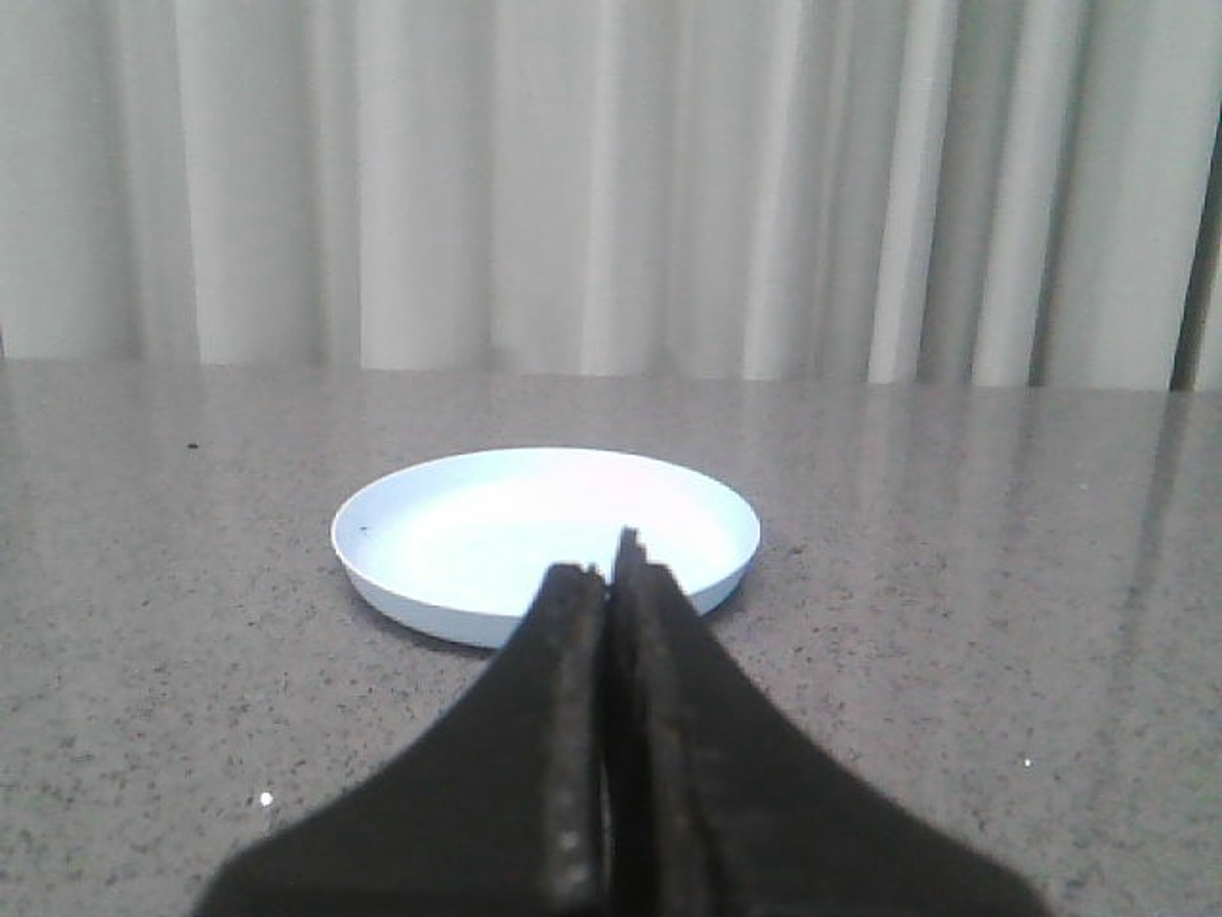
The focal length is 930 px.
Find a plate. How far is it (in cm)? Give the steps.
Position in the image: (548, 530)
Edge pixels: (346, 573), (748, 505)
Apparent size = √((748 - 346)² + (573 - 505)²) = 408 px
Physical size ≈ 18.1 cm
Distance = focal length × physical size / apparent size = 930 × 18.1 / 408 = 41.3 cm
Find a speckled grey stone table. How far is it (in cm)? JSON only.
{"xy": [995, 631], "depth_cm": 36.4}
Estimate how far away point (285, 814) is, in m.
0.26
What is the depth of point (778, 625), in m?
0.36
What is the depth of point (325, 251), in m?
0.75
